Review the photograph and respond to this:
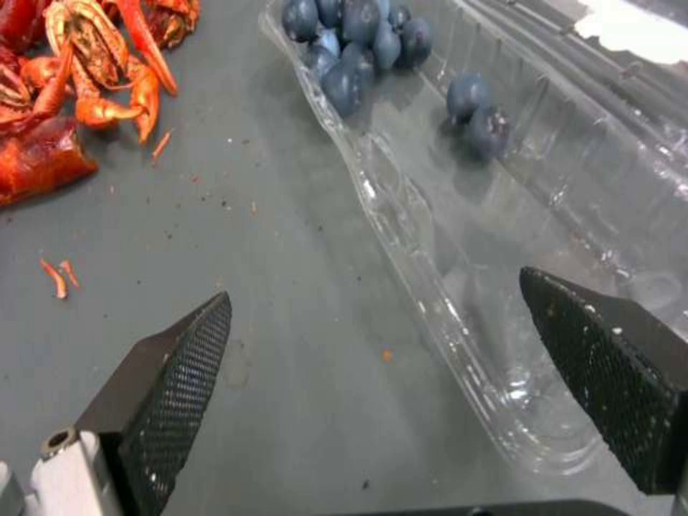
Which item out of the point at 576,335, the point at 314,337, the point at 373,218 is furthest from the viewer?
the point at 373,218

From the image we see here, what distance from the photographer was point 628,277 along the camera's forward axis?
139mm

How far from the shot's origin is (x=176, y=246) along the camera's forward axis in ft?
0.525

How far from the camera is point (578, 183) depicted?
161 mm

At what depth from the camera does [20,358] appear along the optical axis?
0.460 feet

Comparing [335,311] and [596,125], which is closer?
[335,311]

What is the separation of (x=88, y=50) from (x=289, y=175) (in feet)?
0.444

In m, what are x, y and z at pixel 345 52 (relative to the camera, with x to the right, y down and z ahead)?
(0.002, -0.083, 0.185)

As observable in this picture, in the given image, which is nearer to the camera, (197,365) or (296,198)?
(197,365)

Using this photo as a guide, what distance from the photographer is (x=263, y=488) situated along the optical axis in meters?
0.115

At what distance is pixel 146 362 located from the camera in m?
0.085

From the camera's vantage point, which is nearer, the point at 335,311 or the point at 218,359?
the point at 218,359

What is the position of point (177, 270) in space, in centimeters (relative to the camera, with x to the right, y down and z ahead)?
(-7.3, 0.3, 15.4)

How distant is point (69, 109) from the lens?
0.199 meters

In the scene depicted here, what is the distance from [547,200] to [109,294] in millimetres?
198

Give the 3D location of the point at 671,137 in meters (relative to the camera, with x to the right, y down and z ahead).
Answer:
(0.162, -0.045, 0.169)

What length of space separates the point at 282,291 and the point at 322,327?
0.070 feet

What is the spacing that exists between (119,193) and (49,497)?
144mm

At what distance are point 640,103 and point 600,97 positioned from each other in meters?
0.019

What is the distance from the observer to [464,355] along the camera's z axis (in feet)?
0.426

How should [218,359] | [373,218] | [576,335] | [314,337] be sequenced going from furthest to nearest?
1. [373,218]
2. [314,337]
3. [218,359]
4. [576,335]

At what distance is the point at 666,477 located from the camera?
0.068 m

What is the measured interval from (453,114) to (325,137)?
67mm
